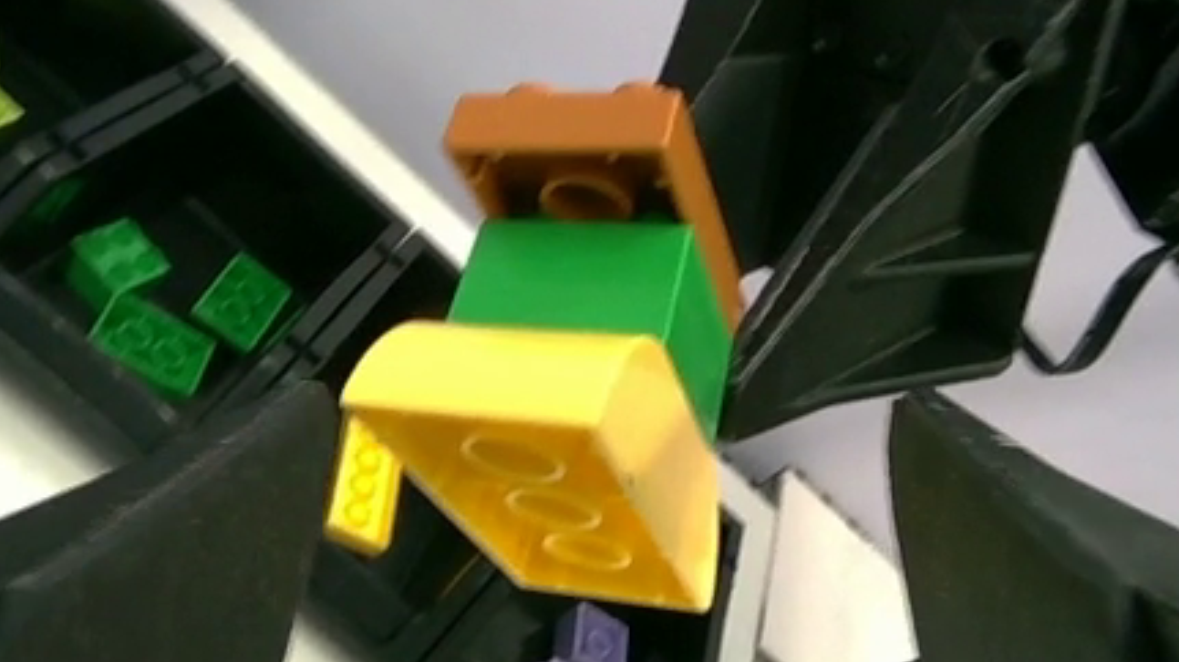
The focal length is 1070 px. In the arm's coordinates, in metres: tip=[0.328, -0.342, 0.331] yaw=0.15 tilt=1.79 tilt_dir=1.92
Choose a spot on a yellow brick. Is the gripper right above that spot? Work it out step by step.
Yellow brick: pixel (556, 460)
Spot straight below the gripper: (600, 406)
Offset right in the image ≈ -0.012 m
Offset up in the image ≈ -0.026 m
Image right, in the arm's axes = (cos(yaw), sin(yaw)) = (cos(0.15), sin(0.15)) = (0.989, 0.149)
Image up, in the arm's axes = (-sin(yaw), cos(yaw)) = (-0.149, 0.989)
Move = offset right × image right + offset up × image up = -0.012 × (0.989, 0.149) + (-0.026) × (-0.149, 0.989) = (-0.008, -0.028) m
Goal = tip + move = (0.328, -0.342) + (-0.008, -0.028) = (0.320, -0.370) m
Length of the move = √((-0.008)² + (-0.028)²) = 0.029 m
Lined up (within 0.02 m)? 0.029 ≥ 0.02, so no
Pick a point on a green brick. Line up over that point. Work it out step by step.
Green brick: pixel (597, 318)
Spot straight below the gripper: (600, 406)
Offset right in the image ≈ -0.012 m
Offset up in the image ≈ -0.005 m (as if seen from straight overhead; perspective puts the point's pixel above the landing spot)
Image right, in the arm's axes = (cos(yaw), sin(yaw)) = (cos(0.15), sin(0.15)) = (0.989, 0.149)
Image up, in the arm's axes = (-sin(yaw), cos(yaw)) = (-0.149, 0.989)
Move = offset right × image right + offset up × image up = -0.012 × (0.989, 0.149) + (-0.005) × (-0.149, 0.989) = (-0.011, -0.007) m
Goal = tip + move = (0.328, -0.342) + (-0.011, -0.007) = (0.317, -0.349) m
Length of the move = √((-0.011)² + (-0.007)²) = 0.013 m
Lined up already (within 0.02 m)? 0.013 < 0.02, so yes
